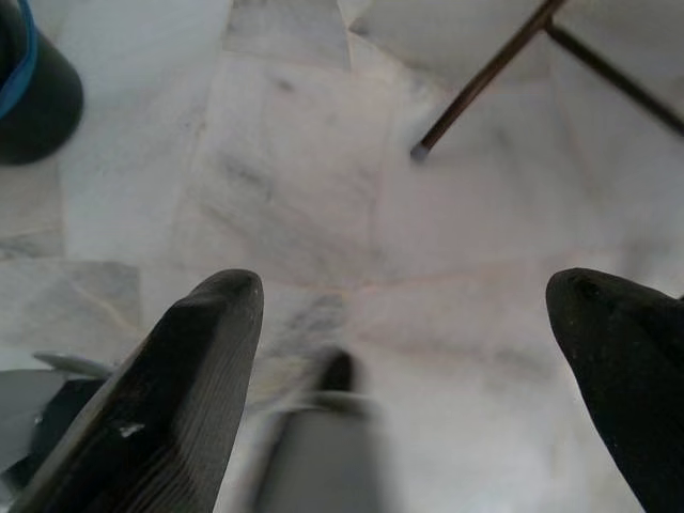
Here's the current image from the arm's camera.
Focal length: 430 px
How far away does the point at (391,216) sit from the point where this was shot? 28.1 inches
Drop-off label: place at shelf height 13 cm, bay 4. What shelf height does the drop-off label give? The label gives a shelf height of 13 cm.
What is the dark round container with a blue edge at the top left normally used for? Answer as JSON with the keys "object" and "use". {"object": "dark container with a blue edge", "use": "holding things"}
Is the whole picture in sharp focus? No, the picture is soft overall, and the grey object at the bottom centre is especially blurred.
How far away does the point at pixel (481,81) sit from the point where this was shot? 24.9 inches
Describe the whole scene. The camera looks down at a pale floor with grey veining and visible joins, with two dark gripper fingers reaching in from the lower left and right. A dark container with a blue edge stands at the top left, and thin brown rods come in at the top right, one ending in a greyish tip. Blurry grey and black shapes show along the bottom and at the lower left.
